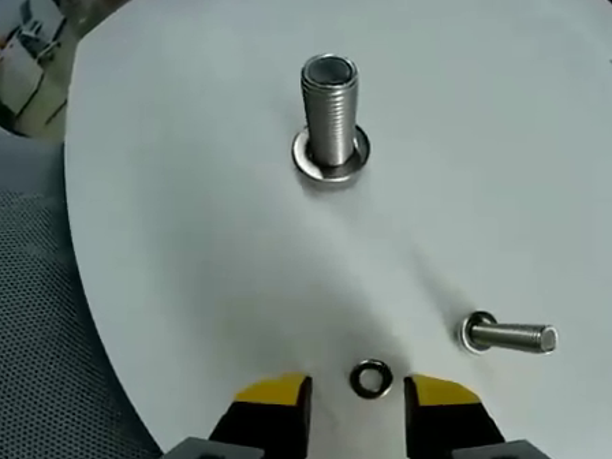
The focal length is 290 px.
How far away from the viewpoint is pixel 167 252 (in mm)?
146

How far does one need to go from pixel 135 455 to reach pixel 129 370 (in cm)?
5.8

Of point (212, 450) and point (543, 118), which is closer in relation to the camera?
point (212, 450)

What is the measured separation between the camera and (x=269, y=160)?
0.153 metres

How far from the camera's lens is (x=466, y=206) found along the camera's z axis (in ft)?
0.439

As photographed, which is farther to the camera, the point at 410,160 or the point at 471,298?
the point at 410,160

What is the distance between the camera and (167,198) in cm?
15.4

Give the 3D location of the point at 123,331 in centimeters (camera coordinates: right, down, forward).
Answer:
(-10.9, 5.6, 13.7)

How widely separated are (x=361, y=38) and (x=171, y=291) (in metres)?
0.205

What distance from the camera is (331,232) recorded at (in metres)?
0.138

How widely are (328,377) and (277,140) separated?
0.411 ft

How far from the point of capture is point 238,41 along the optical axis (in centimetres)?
18.8

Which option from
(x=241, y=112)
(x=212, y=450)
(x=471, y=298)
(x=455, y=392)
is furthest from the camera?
(x=241, y=112)

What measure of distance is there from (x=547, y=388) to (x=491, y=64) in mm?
227

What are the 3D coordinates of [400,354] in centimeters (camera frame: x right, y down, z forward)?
(4.3, 5.7, 11.9)

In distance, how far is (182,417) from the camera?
4.75 inches

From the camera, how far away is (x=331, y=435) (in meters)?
0.112

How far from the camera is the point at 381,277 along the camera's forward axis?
129 millimetres

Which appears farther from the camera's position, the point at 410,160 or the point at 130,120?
the point at 130,120

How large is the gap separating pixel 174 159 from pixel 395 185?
13.0cm

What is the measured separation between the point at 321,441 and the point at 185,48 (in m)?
0.291

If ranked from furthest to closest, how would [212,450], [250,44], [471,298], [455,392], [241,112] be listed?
[250,44] > [241,112] > [471,298] > [455,392] > [212,450]

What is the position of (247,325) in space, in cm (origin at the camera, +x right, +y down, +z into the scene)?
(-2.8, 4.5, 13.0)
